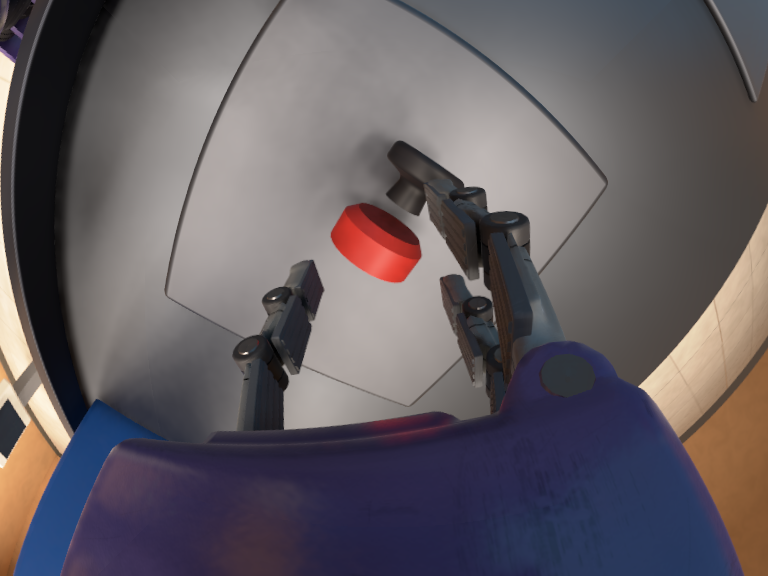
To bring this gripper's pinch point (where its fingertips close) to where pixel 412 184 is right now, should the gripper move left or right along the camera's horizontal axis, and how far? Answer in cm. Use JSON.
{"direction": "right", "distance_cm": 1.9}

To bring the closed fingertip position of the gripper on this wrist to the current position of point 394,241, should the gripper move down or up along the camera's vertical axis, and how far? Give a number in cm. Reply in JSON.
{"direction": "up", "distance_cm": 2.1}

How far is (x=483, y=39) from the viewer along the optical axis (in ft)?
0.538

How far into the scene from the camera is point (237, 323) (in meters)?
0.264

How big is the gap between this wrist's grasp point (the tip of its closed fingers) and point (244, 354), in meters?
0.072

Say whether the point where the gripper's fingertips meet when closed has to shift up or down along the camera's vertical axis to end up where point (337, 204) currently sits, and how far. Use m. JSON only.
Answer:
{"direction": "up", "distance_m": 0.056}

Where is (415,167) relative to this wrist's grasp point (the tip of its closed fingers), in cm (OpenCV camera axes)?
(2.0, -5.7, -0.2)

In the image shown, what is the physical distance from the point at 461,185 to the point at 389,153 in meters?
0.043

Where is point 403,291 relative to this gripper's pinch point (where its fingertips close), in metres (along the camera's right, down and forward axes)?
(0.020, 0.007, 0.104)

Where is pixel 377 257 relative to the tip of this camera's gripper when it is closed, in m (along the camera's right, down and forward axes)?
(0.000, -0.012, 0.017)

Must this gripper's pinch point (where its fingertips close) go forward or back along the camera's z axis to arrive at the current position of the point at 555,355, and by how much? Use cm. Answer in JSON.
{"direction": "back", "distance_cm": 11.1}

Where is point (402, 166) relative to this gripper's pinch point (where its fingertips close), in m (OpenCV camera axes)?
(0.013, -0.058, 0.001)

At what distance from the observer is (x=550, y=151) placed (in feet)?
0.630

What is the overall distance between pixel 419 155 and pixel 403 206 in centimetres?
3.2

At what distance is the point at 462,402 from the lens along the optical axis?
0.359 m

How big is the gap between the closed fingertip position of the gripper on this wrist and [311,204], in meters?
0.098

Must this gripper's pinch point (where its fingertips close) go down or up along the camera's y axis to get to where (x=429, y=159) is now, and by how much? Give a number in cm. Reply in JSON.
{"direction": "up", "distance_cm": 6.1}

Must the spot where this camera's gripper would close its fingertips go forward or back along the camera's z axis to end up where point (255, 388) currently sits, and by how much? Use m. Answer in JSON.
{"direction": "back", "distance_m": 0.063}

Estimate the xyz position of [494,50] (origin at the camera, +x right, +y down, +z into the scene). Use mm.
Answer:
(82, -177, 168)

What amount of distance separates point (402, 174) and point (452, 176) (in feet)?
0.092
